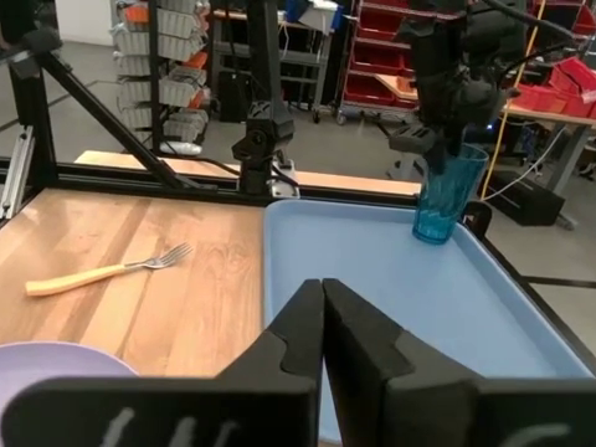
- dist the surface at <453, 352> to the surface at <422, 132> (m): 0.275
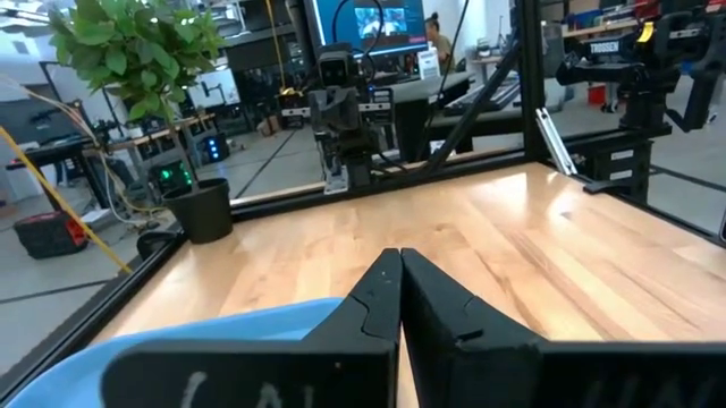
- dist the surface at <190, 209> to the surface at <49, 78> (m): 4.910
